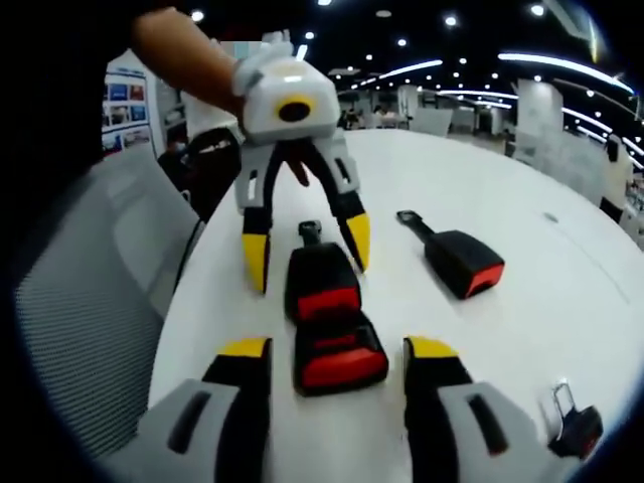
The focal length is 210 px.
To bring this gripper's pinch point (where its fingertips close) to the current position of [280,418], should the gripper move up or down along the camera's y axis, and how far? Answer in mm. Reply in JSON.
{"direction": "down", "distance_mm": 39}

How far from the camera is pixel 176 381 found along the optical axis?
10.4 cm

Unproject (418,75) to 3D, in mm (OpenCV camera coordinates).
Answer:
(2451, -4759, 4092)

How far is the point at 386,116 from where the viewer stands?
4.58 m

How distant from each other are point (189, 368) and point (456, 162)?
0.73 metres

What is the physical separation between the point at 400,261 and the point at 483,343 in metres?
0.11

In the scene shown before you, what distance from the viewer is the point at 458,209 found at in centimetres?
27.6

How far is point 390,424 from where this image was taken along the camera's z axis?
8.4 centimetres

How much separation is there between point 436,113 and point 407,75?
505.8 centimetres

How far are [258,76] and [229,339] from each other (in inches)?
7.97

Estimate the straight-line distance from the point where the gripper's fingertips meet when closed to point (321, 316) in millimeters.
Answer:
20

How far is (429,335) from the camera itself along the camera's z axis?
0.13 metres

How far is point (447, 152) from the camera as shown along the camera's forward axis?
664mm

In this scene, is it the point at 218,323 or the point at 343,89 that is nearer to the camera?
the point at 218,323

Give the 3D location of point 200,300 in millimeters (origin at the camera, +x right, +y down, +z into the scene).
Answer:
(-127, 53, 176)

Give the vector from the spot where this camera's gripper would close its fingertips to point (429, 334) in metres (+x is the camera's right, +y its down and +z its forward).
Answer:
(0.066, 0.000, 0.004)

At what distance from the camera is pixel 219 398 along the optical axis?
0.168ft

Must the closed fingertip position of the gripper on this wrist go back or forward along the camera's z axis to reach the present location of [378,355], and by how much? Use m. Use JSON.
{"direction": "back", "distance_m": 0.027}

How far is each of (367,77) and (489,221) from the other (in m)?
6.59

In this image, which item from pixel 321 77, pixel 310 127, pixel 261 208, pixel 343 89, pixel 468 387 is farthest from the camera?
pixel 343 89

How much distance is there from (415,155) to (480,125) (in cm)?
565.1

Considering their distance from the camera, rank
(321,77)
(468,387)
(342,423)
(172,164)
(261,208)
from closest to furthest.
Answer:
1. (468,387)
2. (342,423)
3. (321,77)
4. (261,208)
5. (172,164)

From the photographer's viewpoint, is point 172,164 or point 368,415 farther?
point 172,164

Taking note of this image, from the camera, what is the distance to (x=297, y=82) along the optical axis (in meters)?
0.11

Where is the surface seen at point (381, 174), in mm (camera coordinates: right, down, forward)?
(112, -156, 430)

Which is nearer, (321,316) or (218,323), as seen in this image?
(321,316)

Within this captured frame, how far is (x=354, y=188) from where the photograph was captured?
179 mm
